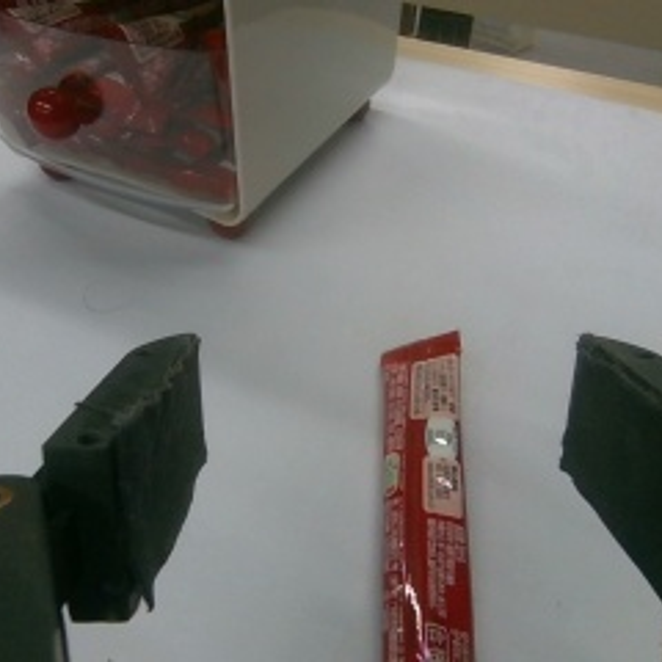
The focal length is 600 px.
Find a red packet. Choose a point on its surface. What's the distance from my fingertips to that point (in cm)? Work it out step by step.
Where the fingertips would meet: at (377, 365), depth ≈ 11.2 cm
Red packet: at (426, 530), depth ≈ 15.1 cm
Forward = object depth − fingertip depth = 15.1 − 11.2 = 3.9 cm
Right of the fingertips ≈ 1.5 cm
Down from the fingertips ≈ 4.4 cm
Straight-line distance = √(forward² + right² + down²) = √(3.9² + 1.5² + 4.4²) = 6.1 cm
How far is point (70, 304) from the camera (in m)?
0.22
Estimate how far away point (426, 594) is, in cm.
14.1
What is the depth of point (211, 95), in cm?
19.5
